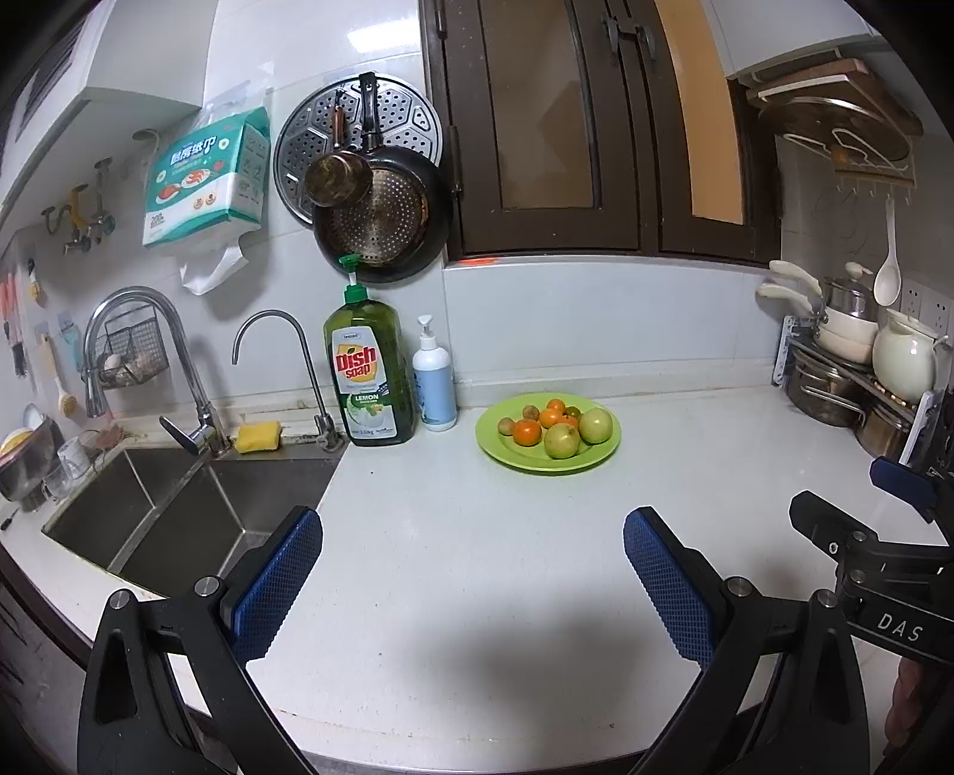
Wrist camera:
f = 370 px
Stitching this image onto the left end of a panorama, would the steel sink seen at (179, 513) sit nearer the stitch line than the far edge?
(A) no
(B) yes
A
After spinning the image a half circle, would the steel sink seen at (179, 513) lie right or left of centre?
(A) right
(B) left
A
